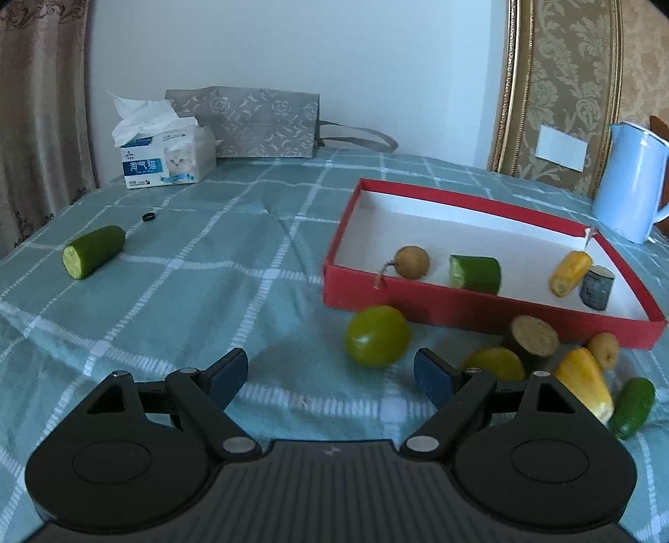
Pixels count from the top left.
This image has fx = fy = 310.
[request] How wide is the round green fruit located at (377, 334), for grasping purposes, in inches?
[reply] 1.4
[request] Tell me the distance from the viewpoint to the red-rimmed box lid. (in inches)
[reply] 13.3
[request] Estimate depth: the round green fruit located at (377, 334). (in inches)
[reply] 6.1
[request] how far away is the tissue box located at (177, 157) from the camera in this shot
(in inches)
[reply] 15.1
